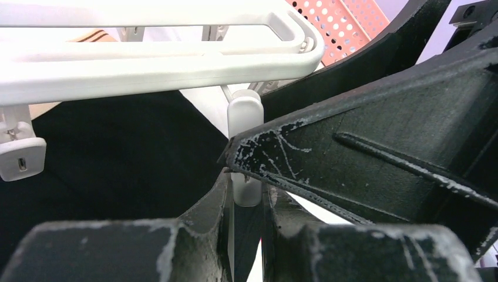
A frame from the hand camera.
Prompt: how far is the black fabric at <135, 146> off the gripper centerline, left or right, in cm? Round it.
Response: 8 centimetres left

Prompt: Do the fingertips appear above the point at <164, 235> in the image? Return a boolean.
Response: true

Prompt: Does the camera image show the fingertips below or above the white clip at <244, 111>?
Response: below

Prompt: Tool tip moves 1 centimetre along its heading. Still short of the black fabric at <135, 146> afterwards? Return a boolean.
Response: true

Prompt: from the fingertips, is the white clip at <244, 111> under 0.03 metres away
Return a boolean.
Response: false

